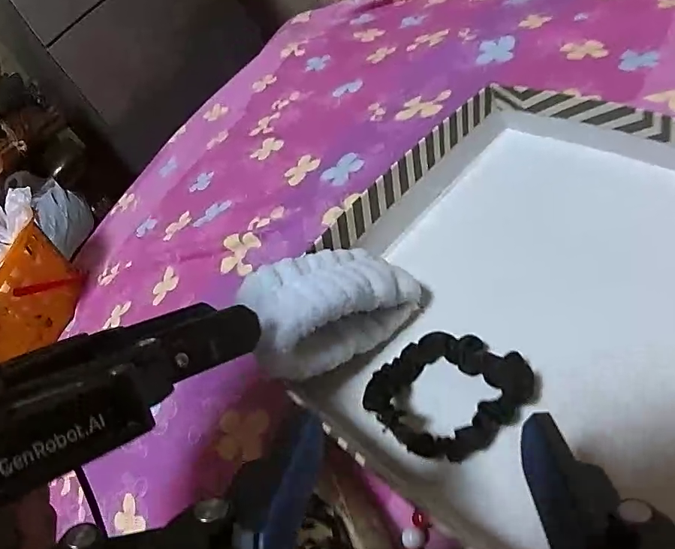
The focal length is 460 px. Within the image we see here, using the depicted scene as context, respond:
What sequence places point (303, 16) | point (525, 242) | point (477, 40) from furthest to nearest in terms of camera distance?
point (303, 16) → point (477, 40) → point (525, 242)

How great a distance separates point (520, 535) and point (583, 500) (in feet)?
0.314

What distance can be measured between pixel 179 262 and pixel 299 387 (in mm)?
239

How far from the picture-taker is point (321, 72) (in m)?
0.540

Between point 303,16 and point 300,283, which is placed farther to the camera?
point 303,16

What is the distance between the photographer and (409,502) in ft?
0.488

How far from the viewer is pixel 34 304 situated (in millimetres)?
465

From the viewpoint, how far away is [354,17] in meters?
0.643

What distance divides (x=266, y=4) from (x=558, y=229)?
5.480 ft

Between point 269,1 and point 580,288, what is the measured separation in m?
1.698

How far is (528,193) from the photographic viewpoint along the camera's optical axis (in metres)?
0.248

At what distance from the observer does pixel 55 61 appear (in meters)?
0.916

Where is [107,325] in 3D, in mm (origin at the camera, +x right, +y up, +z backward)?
(-240, -48, -433)

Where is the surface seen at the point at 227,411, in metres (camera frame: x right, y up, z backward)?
(-0.070, -0.083, -0.271)

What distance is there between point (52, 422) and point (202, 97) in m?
1.322

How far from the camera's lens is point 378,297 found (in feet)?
0.682

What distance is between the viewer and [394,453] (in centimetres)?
19.4

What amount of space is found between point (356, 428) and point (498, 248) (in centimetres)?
12.0

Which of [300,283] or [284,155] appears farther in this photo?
[284,155]

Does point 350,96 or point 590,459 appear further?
point 350,96

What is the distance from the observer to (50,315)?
1.586 feet

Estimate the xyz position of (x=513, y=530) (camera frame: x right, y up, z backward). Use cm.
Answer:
(6.5, -9.9, -14.7)

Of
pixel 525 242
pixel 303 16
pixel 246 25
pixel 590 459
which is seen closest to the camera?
pixel 590 459
